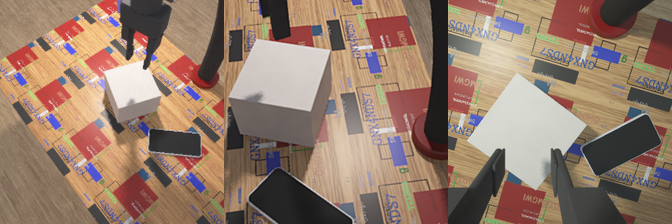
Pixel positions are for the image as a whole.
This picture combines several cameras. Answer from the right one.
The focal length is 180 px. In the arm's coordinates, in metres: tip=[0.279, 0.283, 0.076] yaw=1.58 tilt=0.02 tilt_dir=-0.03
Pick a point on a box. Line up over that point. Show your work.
Box: pixel (526, 130)
Going straight down, the gripper lands at: (532, 131)
Error right in the image ~ -0.008 m
Error up in the image ~ 0.003 m
Image right, in the arm's axes = (cos(yaw), sin(yaw)) = (cos(1.58), sin(1.58)) = (-0.009, 1.000)
Image up, in the arm's axes = (-sin(yaw), cos(yaw)) = (-1.000, -0.009)
Move = error right * image right + error up * image up = -0.008 * (-0.009, 1.000) + 0.003 * (-1.000, -0.009) = (-0.003, -0.008) m
New position = tip + move = (0.279, 0.283) + (-0.003, -0.008) = (0.276, 0.275) m
Length of the move = sqrt((-0.003)**2 + (-0.008)**2) = 0.009 m
Already lined up (within 0.02 m)? 0.009 < 0.02, so yes
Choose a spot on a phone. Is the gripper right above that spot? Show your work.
Phone: pixel (620, 145)
Going straight down, the gripper lands at: (532, 131)
Error right in the image ~ 0.178 m
Error up in the image ~ -0.051 m
Image right, in the arm's axes = (cos(yaw), sin(yaw)) = (cos(1.58), sin(1.58)) = (-0.009, 1.000)
Image up, in the arm's axes = (-sin(yaw), cos(yaw)) = (-1.000, -0.009)
Move = error right * image right + error up * image up = 0.178 * (-0.009, 1.000) + (-0.051) * (-1.000, -0.009) = (0.049, 0.178) m
New position = tip + move = (0.279, 0.283) + (0.049, 0.178) = (0.328, 0.461) m
Length of the move = sqrt(0.049**2 + 0.178**2) = 0.185 m
Lined up (within 0.02 m)? 0.185 >= 0.02, so no
